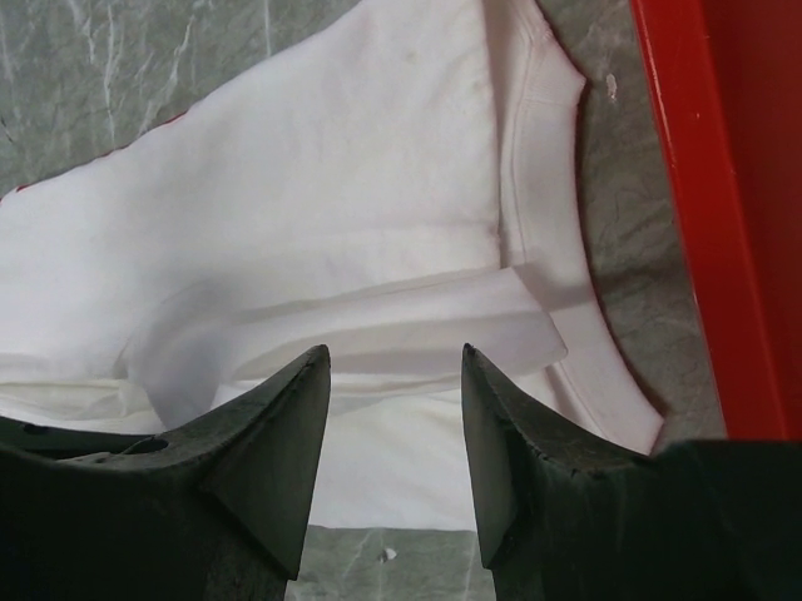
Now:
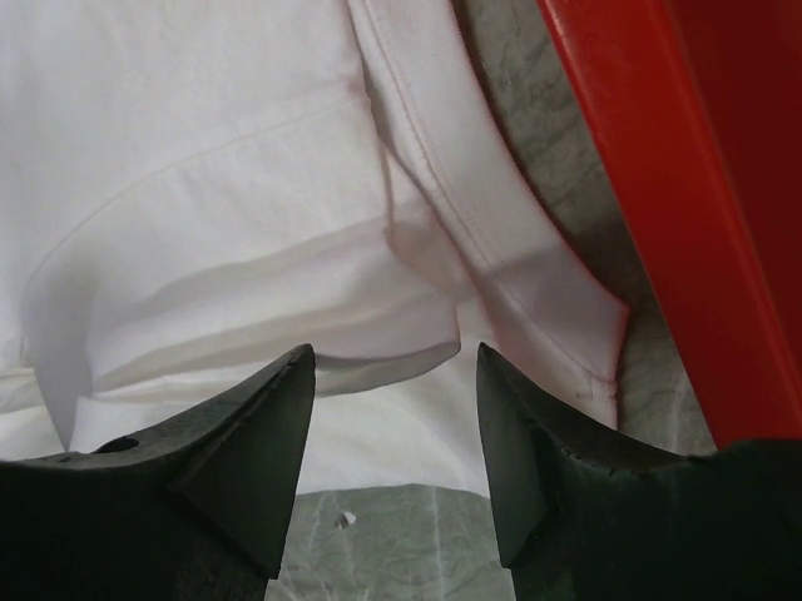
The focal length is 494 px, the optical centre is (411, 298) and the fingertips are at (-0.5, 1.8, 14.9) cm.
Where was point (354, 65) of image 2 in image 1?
[493, 215]
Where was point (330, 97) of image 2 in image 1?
[470, 232]
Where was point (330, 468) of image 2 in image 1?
[392, 510]
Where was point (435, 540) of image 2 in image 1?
[465, 580]
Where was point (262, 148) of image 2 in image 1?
[401, 254]
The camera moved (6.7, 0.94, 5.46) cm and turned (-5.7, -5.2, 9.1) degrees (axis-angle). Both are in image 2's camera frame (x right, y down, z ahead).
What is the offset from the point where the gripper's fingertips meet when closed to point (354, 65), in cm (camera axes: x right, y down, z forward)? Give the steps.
Match in image 1: (493, 215)
Lens distortion: small
With the camera's turn undone = (493, 215) rotated by (5.7, 5.2, -9.1) degrees = (523, 145)
Parallax in x = 523 - 354 = 169 px
Pixels from centre = 523 - 411 = 112 px
Depth = (focal length * move right - pixels from centre * move ahead) / parallax = (494 * 6.7 - 112 * 5.46) / 169 = (3309.8 - 611.52) / 169 = 2698.28 / 169 = 16.0 cm
Right of the camera = (x - centre x) * depth / focal length = (354 - 411) * 16.0 / 494 = -1.8 cm
Down from the camera = (y - centre y) * depth / focal length = (65 - 298) * 16.0 / 494 = -7.5 cm
Offset = (right, down, depth) - fingertips = (-1.8, -7.5, 16.0) - (-0.5, 1.8, 14.9) = (-1.3, -9.3, 1.1) cm
Between the fingers? no
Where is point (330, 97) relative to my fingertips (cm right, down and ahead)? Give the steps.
Match in image 1: (470, 232)
Lens distortion: small
With the camera's turn undone = (470, 232) rotated by (5.7, 5.2, -9.1) degrees = (502, 167)
Parallax in x = 502 - 330 = 172 px
Pixels from centre = 502 - 411 = 91 px
Depth = (focal length * move right - pixels from centre * move ahead) / parallax = (494 * 6.7 - 91 * 5.46) / 172 = (3309.8 - 496.86) / 172 = 2812.94 / 172 = 16.4 cm
Right of the camera = (x - centre x) * depth / focal length = (330 - 411) * 16.4 / 494 = -2.7 cm
Down from the camera = (y - centre y) * depth / focal length = (97 - 298) * 16.4 / 494 = -6.7 cm
Offset = (right, down, depth) - fingertips = (-2.7, -6.7, 16.4) - (-0.5, 1.8, 14.9) = (-2.2, -8.5, 1.5) cm
Between the fingers? no
